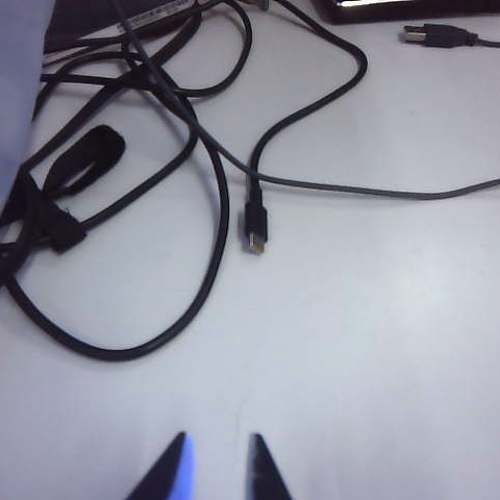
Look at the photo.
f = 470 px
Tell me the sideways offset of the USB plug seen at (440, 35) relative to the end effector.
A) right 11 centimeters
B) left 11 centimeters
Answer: A
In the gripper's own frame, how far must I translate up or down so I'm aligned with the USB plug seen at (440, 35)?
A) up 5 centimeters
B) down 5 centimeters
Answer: A
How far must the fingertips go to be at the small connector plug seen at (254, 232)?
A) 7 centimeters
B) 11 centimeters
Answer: B
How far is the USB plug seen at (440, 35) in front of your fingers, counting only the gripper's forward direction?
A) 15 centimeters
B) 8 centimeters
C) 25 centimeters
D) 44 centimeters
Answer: C
